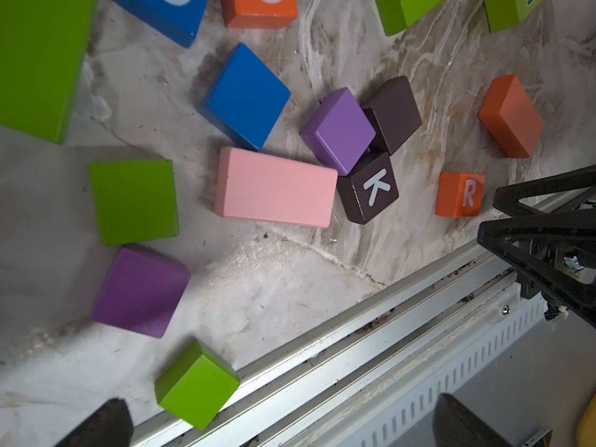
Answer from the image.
I need to know whether the block near (x=29, y=3) is less than 20 cm from the hand's fingertips. Yes or no?
Yes

